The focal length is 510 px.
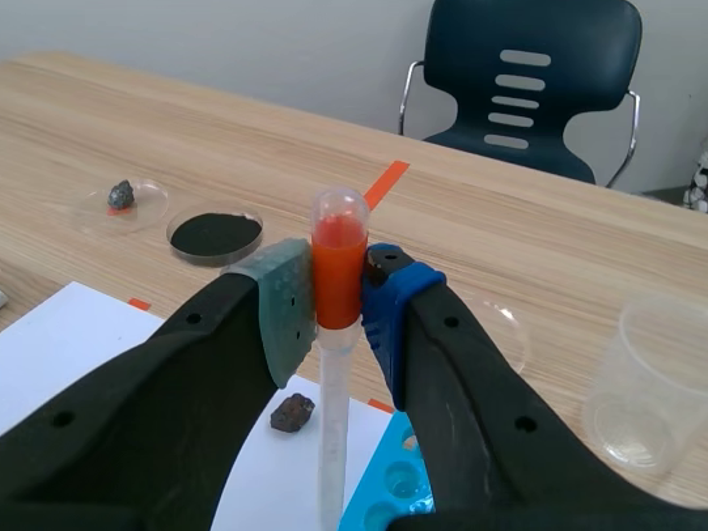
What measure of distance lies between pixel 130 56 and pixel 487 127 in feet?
2.90

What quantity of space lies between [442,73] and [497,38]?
13.9 cm

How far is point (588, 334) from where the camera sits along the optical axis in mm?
416

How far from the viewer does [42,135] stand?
0.64 meters

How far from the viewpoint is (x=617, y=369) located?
0.981 feet

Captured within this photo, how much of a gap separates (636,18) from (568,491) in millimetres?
1211

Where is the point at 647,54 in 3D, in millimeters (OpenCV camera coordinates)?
(841, -607, 1389)

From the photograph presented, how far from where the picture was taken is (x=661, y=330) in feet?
1.03

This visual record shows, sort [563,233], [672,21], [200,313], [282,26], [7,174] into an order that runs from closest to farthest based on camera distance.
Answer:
1. [200,313]
2. [563,233]
3. [7,174]
4. [282,26]
5. [672,21]

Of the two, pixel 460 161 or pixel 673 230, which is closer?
pixel 673 230

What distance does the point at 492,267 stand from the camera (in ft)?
1.56

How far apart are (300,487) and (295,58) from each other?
117.6 cm

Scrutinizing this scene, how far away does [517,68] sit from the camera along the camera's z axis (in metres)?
1.10

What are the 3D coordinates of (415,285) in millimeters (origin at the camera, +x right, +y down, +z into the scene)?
(12, 4, 99)

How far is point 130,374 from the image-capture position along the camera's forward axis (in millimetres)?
72

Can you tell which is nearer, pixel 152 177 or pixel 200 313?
pixel 200 313

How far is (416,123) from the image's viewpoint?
1419 millimetres
